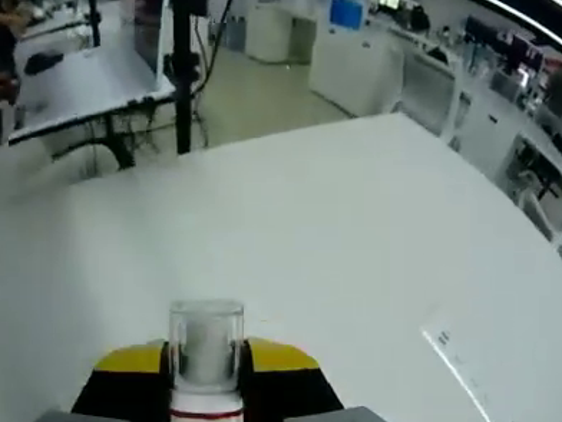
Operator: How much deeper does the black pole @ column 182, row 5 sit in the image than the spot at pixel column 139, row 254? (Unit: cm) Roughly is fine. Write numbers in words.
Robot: nine centimetres
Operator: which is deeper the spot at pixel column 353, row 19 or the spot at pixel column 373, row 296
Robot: the spot at pixel column 353, row 19
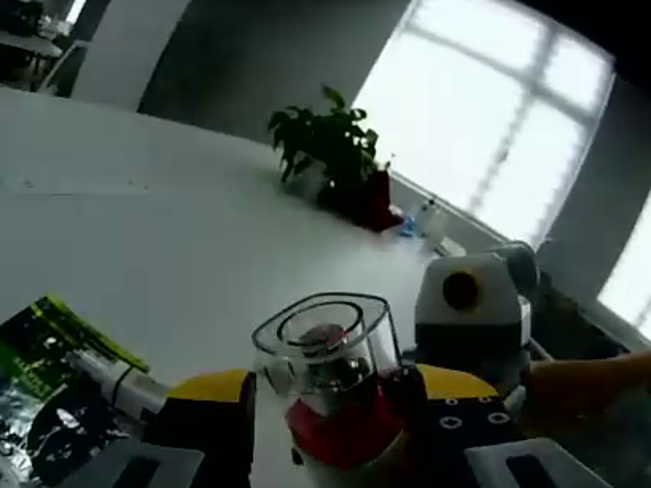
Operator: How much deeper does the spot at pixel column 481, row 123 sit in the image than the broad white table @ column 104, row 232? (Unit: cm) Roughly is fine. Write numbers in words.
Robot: one hundred eighty-three centimetres
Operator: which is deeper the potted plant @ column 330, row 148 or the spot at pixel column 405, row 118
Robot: the spot at pixel column 405, row 118
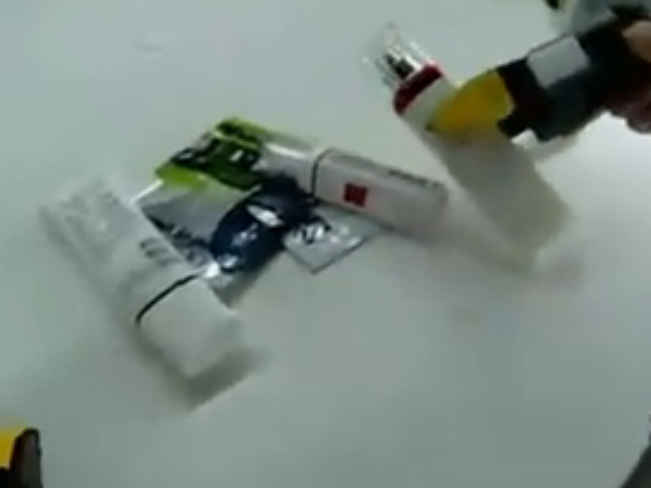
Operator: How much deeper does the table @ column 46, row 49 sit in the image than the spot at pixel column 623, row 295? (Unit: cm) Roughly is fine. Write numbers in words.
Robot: twenty-five centimetres
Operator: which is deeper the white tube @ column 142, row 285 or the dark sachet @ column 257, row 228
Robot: the dark sachet
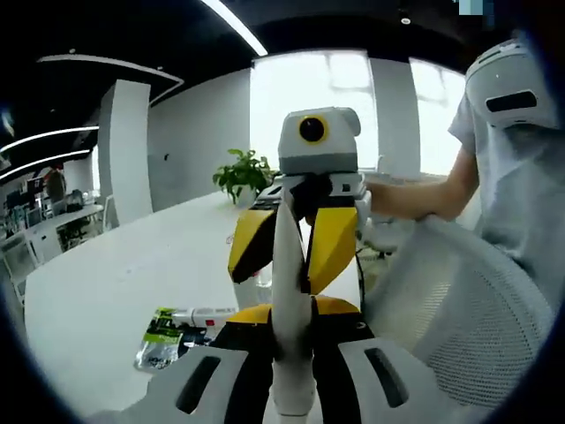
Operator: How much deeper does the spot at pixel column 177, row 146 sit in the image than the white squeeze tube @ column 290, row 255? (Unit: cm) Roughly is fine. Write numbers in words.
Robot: two hundred sixty-eight centimetres
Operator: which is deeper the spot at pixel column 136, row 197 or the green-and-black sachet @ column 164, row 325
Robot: the spot at pixel column 136, row 197
